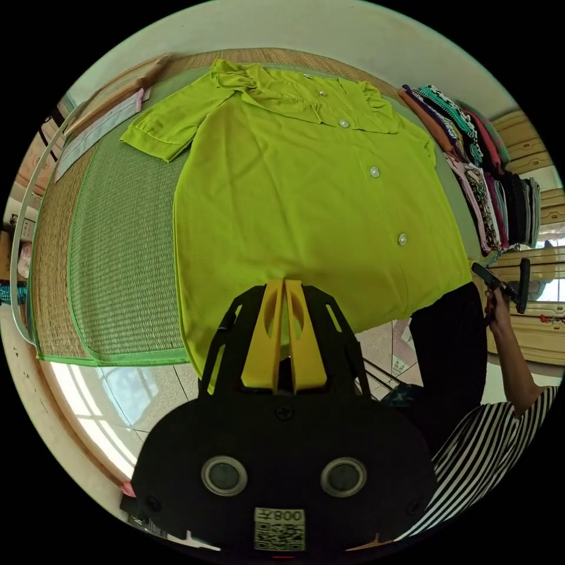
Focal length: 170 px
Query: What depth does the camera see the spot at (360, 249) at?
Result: Approximately 30.0 centimeters.
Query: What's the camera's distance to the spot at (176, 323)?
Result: Approximately 22.9 centimeters.
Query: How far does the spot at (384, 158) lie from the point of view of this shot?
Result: Approximately 33.3 centimeters.
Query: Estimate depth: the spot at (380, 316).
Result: Approximately 30.8 centimeters.
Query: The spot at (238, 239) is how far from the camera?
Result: Approximately 25.1 centimeters.
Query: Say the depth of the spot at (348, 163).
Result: Approximately 30.8 centimeters.
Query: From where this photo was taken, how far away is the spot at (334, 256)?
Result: Approximately 28.8 centimeters.
